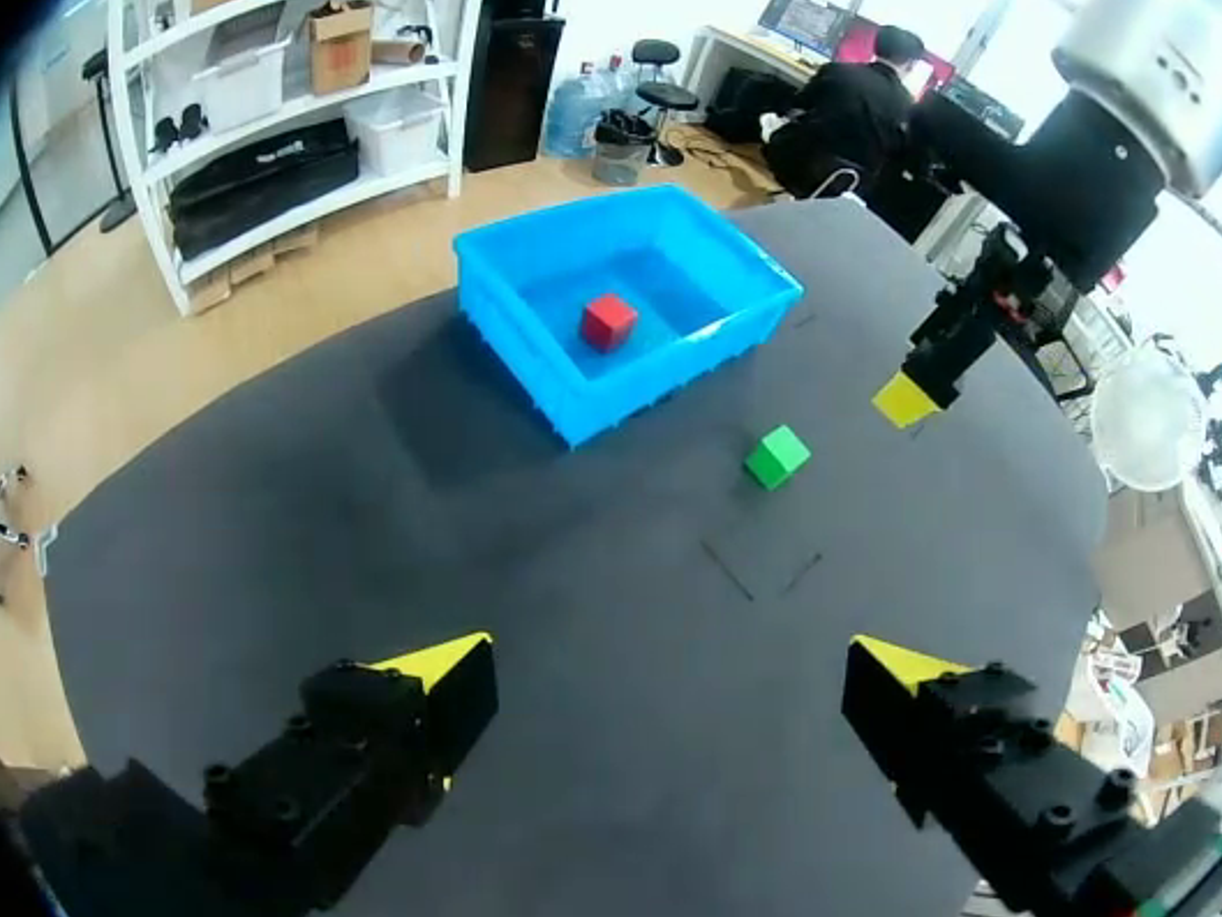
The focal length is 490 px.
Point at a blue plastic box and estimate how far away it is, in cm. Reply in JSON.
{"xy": [513, 338], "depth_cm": 29.7}
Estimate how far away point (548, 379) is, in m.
0.287
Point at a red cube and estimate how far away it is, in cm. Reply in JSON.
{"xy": [606, 317], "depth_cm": 34.0}
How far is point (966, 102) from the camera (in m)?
1.588
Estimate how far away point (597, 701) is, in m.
0.245
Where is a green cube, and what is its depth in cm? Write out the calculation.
Pixel: (779, 458)
Edge pixels: (754, 479), (796, 436)
Apparent size = sqrt((796 - 754)**2 + (479 - 436)**2) = 60 px
Real size ~ 4.3 cm
Depth = focal length * real size / apparent size = 490 * 4.3 / 60 = 35.1 cm
